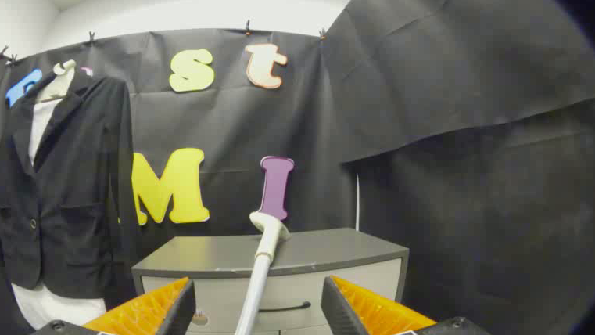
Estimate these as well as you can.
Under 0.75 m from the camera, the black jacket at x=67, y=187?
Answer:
yes
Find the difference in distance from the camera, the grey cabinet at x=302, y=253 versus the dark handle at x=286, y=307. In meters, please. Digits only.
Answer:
0.090
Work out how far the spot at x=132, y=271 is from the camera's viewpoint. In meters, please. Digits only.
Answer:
0.348
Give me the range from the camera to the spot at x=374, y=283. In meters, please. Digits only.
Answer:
0.425
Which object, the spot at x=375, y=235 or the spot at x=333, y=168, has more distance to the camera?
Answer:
spot at x=333, y=168
